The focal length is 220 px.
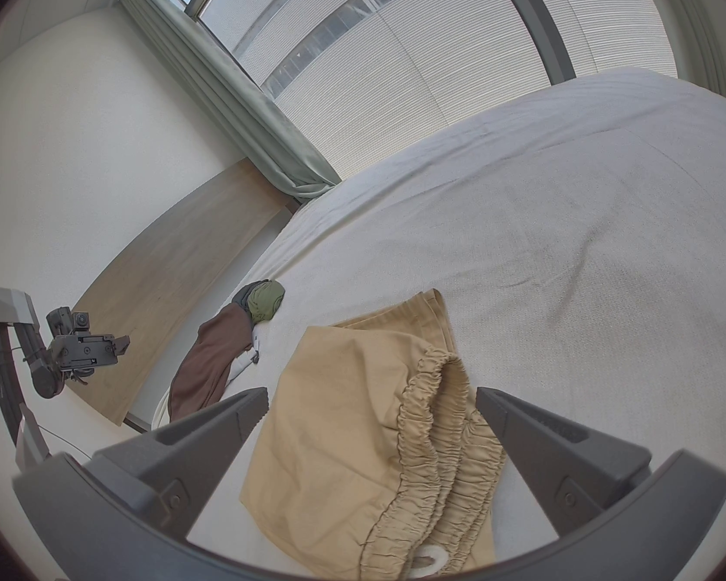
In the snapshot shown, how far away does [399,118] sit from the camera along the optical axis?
94.4 centimetres

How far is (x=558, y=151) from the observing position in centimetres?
26.5

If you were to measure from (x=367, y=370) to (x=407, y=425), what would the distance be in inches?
2.57

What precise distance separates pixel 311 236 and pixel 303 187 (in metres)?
0.674

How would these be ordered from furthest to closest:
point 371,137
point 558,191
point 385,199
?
point 371,137
point 385,199
point 558,191

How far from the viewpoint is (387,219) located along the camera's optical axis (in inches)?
18.41

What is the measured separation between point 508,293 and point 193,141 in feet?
5.122

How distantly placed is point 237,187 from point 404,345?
1.309 m

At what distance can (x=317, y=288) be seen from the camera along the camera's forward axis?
0.450 metres

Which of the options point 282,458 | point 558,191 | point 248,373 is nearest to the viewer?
point 282,458

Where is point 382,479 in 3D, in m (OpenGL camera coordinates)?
(0.013, -0.139, -0.136)

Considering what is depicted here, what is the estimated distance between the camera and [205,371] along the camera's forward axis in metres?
0.445

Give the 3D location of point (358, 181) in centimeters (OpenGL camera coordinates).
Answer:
(-2.4, 49.4, -95.2)

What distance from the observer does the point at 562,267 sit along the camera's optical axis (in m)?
0.166

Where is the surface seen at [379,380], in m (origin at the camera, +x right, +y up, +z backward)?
(0.013, -0.073, -0.176)

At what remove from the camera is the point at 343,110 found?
978 millimetres

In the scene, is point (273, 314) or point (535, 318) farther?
point (273, 314)

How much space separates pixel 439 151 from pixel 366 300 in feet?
1.890

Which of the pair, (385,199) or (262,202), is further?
(262,202)

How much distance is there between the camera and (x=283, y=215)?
1301mm

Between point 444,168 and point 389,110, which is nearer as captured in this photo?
point 444,168

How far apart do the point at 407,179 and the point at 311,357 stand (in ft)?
1.741

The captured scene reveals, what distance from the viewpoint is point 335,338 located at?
25.9 cm
